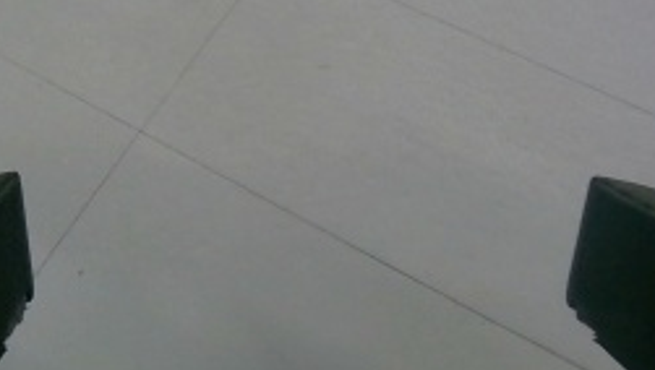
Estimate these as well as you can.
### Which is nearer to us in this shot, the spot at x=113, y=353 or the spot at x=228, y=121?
spot at x=113, y=353

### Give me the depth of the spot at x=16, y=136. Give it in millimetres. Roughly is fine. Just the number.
174

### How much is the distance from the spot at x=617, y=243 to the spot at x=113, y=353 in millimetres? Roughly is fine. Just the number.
127

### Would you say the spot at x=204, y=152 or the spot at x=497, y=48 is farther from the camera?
spot at x=497, y=48

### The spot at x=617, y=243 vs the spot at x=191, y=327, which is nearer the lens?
spot at x=617, y=243

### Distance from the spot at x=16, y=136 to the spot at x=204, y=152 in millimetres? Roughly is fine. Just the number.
63

